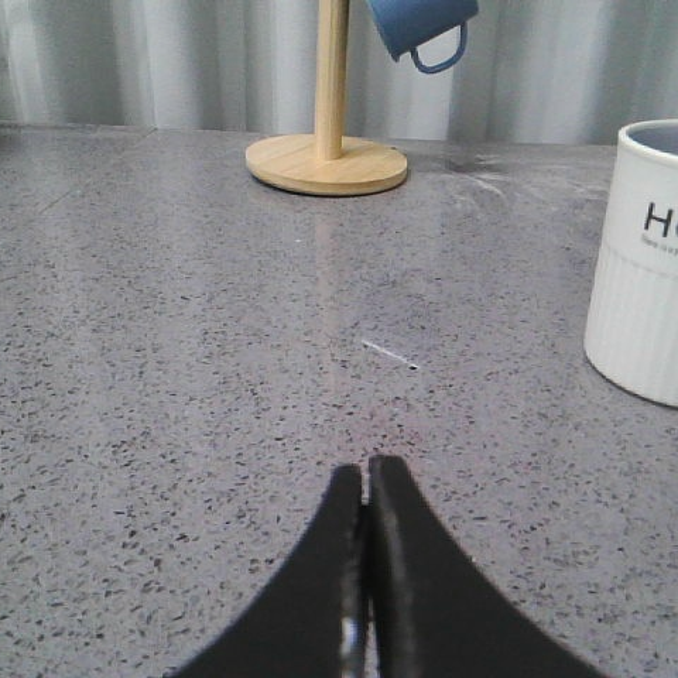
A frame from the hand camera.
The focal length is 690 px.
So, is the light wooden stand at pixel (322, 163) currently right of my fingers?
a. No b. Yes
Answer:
a.
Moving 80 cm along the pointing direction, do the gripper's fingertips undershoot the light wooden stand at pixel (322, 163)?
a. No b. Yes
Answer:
a.
